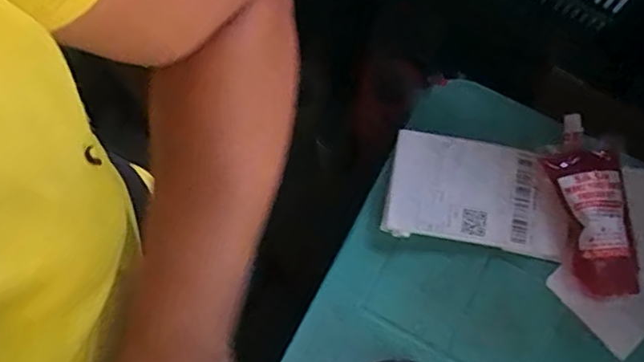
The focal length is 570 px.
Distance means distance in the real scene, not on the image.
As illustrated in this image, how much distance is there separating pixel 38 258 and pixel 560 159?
0.493 meters

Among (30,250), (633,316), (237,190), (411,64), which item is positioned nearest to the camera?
(30,250)

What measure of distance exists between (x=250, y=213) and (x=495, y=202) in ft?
1.057

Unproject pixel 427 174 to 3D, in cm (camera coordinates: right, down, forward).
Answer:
(10.4, -0.6, 56.1)

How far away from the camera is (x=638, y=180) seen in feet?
1.844

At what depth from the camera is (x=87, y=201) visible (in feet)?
0.714

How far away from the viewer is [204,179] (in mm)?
305

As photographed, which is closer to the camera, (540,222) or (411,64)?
(540,222)

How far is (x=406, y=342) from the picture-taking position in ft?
1.786

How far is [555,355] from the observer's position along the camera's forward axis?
0.539 meters

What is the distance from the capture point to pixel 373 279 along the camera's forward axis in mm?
557

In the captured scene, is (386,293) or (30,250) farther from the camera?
(386,293)

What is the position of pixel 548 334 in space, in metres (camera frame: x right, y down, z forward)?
(0.218, 0.147, 0.546)

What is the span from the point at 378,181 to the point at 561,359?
0.795ft

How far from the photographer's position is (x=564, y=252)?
0.555 metres

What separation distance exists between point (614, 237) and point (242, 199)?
0.386m

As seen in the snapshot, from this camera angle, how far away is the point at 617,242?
527mm

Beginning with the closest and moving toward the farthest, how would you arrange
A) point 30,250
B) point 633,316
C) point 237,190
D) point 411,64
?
point 30,250 < point 237,190 < point 633,316 < point 411,64

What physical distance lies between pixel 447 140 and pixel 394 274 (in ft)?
0.467

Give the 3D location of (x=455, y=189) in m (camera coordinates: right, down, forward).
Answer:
(0.131, 0.009, 0.560)

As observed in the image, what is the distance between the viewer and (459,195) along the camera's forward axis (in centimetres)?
55.9

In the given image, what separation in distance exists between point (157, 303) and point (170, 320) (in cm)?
1.1
